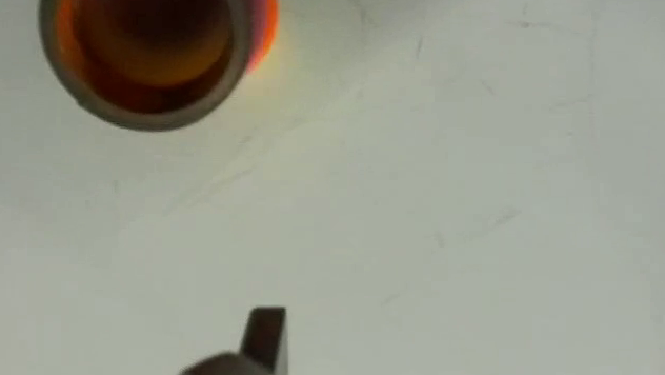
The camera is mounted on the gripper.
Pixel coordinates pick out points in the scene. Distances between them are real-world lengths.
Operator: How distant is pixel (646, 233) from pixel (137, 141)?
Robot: roughly 0.204 m
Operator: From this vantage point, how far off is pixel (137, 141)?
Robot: roughly 0.310 m
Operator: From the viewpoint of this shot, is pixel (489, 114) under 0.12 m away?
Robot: no
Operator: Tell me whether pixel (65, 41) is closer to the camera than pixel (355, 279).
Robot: yes
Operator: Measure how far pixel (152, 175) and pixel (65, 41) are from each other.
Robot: roughly 0.120 m
